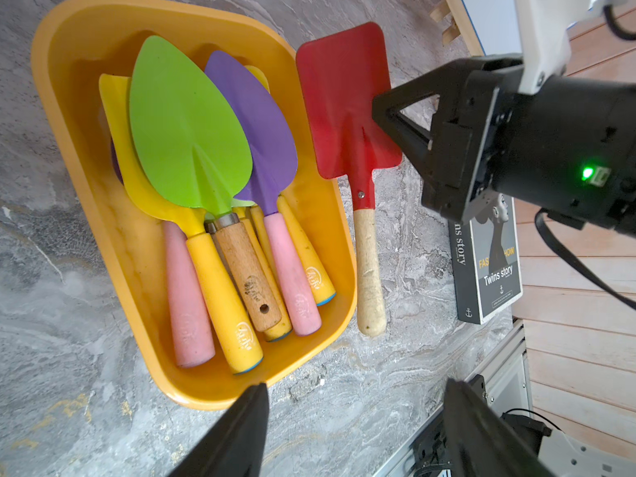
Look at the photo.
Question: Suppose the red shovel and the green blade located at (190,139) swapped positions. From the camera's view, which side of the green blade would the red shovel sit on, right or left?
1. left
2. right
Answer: 1. left

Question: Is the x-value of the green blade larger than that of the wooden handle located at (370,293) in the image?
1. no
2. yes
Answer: 1. no

